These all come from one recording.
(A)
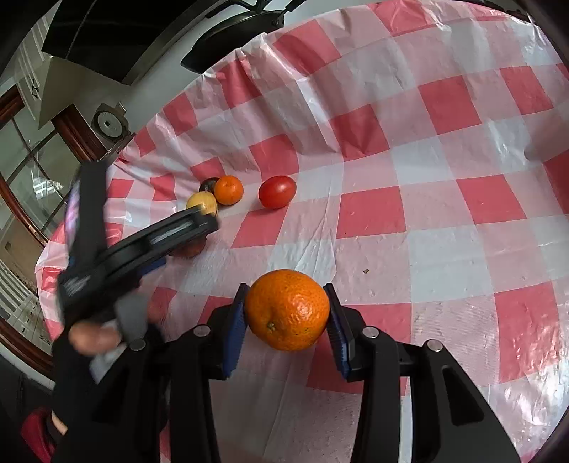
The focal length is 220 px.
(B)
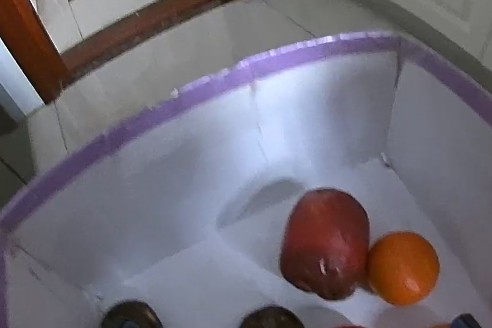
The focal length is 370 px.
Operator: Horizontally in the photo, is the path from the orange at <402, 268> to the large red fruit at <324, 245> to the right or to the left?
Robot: left
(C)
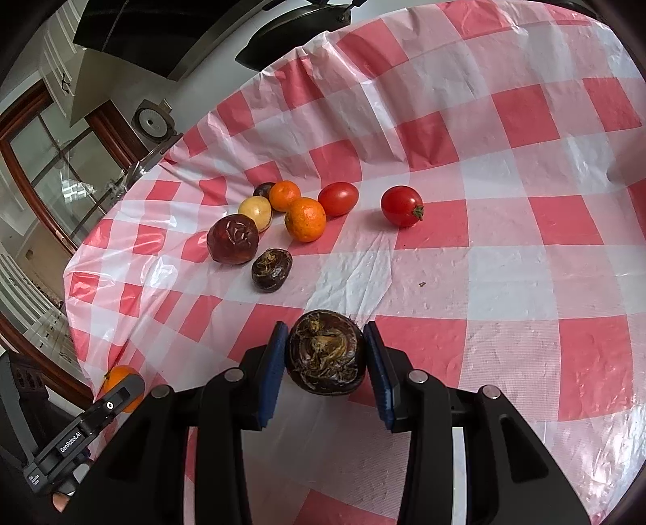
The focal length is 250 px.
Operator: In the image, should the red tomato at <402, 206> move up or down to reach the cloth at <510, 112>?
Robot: up
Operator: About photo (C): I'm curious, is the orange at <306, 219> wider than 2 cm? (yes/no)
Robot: Yes.
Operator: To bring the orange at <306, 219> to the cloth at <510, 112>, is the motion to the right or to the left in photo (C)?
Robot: right
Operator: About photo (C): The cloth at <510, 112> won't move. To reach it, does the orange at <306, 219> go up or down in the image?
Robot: up
